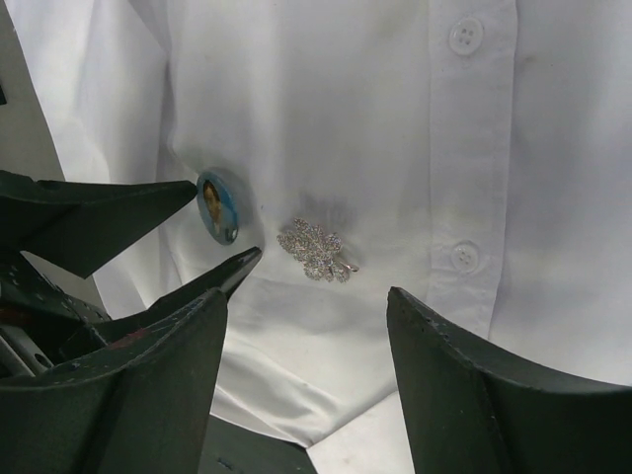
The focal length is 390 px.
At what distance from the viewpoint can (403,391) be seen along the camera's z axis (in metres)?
0.124

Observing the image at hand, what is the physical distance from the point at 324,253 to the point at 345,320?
3.8 cm

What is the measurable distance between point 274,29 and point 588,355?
0.597ft

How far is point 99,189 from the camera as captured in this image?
0.573 ft

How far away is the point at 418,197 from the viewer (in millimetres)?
158

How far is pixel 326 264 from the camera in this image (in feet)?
0.639

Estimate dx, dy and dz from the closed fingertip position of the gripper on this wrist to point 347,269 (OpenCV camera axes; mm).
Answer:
(19, -6, 41)

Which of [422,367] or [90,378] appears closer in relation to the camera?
[90,378]

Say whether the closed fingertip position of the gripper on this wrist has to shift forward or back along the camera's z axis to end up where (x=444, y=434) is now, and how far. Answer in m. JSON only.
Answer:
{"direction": "back", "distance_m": 0.063}

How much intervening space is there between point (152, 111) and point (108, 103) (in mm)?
24

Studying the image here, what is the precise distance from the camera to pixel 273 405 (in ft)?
0.831

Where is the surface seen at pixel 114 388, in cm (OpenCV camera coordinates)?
(-3.4, 2.5, 6.4)

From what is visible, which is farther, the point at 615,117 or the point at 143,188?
the point at 143,188

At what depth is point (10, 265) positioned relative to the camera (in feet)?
0.449

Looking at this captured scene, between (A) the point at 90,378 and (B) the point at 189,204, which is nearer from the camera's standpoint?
(A) the point at 90,378

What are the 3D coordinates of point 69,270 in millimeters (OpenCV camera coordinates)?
(-122, 15, 189)

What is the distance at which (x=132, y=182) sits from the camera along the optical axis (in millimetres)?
215

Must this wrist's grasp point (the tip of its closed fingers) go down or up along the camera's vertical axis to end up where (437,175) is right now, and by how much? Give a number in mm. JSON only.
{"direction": "up", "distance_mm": 45}

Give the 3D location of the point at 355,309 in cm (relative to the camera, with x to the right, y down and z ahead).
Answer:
(2.0, 3.5, 19.5)

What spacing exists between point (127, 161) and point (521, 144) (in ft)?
0.621

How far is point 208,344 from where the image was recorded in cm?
12.1

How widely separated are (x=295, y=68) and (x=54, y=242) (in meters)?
0.129

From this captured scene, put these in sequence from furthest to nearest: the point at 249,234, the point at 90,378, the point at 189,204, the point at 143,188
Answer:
the point at 189,204, the point at 249,234, the point at 143,188, the point at 90,378

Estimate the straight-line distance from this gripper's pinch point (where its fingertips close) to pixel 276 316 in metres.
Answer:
0.083

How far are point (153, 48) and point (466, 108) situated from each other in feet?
0.479

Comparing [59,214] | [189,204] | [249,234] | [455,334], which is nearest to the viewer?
[455,334]

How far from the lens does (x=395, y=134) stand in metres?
0.154
